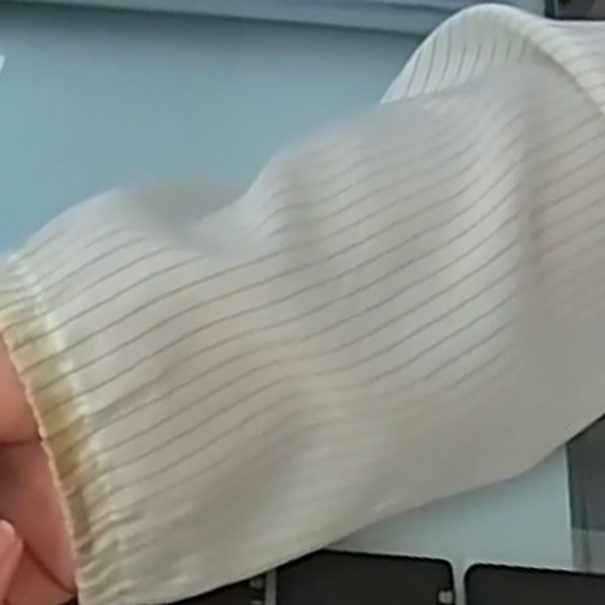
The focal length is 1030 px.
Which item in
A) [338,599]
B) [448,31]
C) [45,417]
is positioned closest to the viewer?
[45,417]

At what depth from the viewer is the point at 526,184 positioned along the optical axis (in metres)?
0.298

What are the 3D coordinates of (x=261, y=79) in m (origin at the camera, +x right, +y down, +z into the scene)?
(-0.018, -0.097, 0.444)

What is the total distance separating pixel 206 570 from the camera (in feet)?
0.888

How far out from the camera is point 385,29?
42.0 centimetres

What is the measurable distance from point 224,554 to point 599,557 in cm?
11.3

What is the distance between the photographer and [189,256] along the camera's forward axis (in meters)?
0.244

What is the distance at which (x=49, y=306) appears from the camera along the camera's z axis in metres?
0.233

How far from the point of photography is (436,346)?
272mm

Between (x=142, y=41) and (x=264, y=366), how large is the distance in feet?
0.747

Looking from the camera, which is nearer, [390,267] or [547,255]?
[390,267]

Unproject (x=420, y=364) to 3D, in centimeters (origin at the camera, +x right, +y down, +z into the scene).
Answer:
(2.9, 1.5, 26.8)

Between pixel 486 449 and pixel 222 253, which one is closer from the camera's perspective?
pixel 222 253

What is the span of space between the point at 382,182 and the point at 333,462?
0.254 feet

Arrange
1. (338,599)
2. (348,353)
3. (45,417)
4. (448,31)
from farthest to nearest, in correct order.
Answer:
(448,31), (338,599), (348,353), (45,417)

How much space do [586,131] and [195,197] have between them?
0.117 metres

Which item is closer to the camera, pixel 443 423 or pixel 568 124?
pixel 443 423

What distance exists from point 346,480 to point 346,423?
0.018 meters

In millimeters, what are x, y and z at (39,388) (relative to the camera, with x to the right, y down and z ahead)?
(-58, 19, 227)

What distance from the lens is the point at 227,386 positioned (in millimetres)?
247

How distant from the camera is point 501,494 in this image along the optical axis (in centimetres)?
31.7

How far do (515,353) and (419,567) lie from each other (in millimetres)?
69

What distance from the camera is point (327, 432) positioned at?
266 mm
